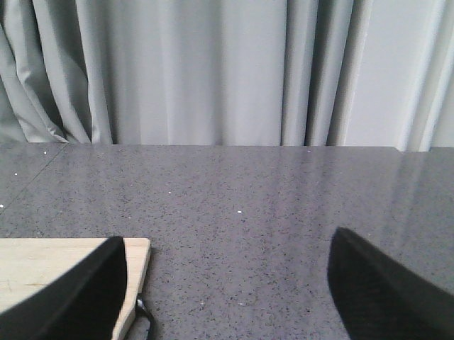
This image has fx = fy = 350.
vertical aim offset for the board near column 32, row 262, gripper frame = Down 15.8 cm
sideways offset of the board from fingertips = Left 20.7 cm
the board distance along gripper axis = 21.4 cm
